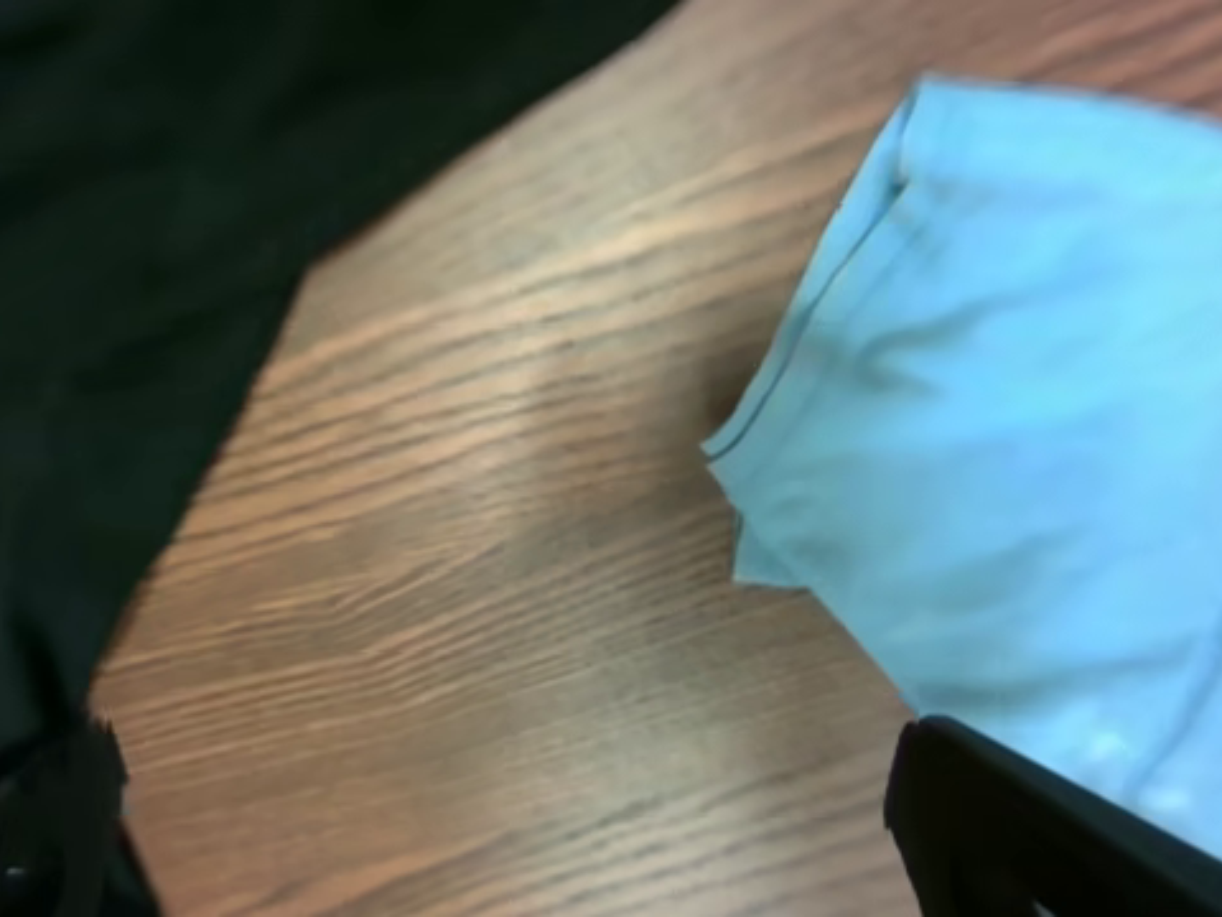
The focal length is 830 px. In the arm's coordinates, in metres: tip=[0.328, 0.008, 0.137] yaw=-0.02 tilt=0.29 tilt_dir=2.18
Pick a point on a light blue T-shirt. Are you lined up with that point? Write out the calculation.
Light blue T-shirt: pixel (1017, 449)
Going straight down, the gripper lands at: (595, 480)
Offset right in the picture: about 0.108 m
Offset up in the picture: about 0.012 m
Picture right, in the arm's axes = (cos(yaw), sin(yaw)) = (cos(-0.02), sin(-0.02)) = (1.000, -0.020)
Picture up, in the arm's axes = (-sin(yaw), cos(yaw)) = (0.020, 1.000)
Move = offset right * picture right + offset up * picture up = 0.108 * (1.000, -0.020) + 0.012 * (0.020, 1.000) = (0.108, 0.010) m
Goal = tip + move = (0.328, 0.008) + (0.108, 0.010) = (0.436, 0.018) m
Distance to move = sqrt(0.108^2 + 0.010^2) = 0.108 m
Lined up (within 0.02 m)? 0.108 >= 0.02, so no
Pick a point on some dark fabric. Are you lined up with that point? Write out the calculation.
Dark fabric: pixel (29, 189)
Going straight down, the gripper lands at: (595, 480)
Offset right in the picture: about -0.176 m
Offset up in the picture: about 0.084 m
Picture right, in the arm's axes = (cos(yaw), sin(yaw)) = (cos(-0.02), sin(-0.02)) = (1.000, -0.020)
Picture up, in the arm's axes = (-sin(yaw), cos(yaw)) = (0.020, 1.000)
Move = offset right * picture right + offset up * picture up = -0.176 * (1.000, -0.020) + 0.084 * (0.020, 1.000) = (-0.174, 0.088) m
Goal = tip + move = (0.328, 0.008) + (-0.174, 0.088) = (0.154, 0.096) m
Distance to move = sqrt((-0.174)^2 + 0.088^2) = 0.195 m
Lined up (within 0.02 m)? 0.195 >= 0.02, so no
